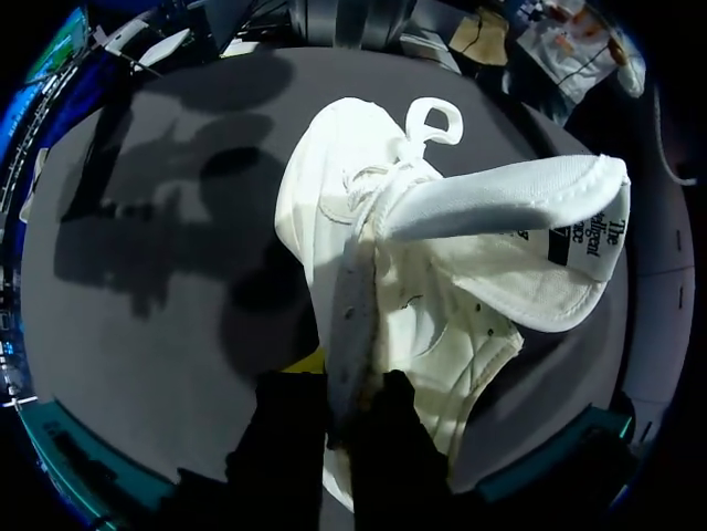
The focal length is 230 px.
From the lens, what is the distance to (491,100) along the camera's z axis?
0.802 ft

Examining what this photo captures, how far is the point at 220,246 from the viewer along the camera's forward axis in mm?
181

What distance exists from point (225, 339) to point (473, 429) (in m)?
0.27

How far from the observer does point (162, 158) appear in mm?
183

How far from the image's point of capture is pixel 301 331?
0.589 ft

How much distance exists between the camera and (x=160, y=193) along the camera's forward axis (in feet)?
0.59

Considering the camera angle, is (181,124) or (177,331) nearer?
(177,331)

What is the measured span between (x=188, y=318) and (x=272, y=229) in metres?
0.11

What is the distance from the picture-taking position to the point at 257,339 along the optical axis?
17.5 centimetres

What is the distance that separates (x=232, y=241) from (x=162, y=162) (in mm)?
144

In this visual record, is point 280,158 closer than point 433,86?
Yes

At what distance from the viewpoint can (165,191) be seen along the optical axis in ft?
0.59

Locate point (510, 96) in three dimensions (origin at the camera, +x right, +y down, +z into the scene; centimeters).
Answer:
(29.5, -30.2, 25.6)

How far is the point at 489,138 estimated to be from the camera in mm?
230

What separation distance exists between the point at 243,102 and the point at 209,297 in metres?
0.21

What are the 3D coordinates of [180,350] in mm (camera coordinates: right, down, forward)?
(-151, 78, 164)

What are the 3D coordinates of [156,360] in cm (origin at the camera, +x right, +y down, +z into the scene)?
(-18.6, 9.3, 15.8)

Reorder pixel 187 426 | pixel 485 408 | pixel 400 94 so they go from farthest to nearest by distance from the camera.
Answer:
pixel 400 94
pixel 485 408
pixel 187 426

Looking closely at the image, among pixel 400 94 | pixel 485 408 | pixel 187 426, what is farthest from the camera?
pixel 400 94

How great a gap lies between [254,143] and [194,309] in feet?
0.54

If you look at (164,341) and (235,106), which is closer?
(164,341)

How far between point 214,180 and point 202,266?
8.1 centimetres

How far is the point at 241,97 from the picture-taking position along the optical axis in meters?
0.20
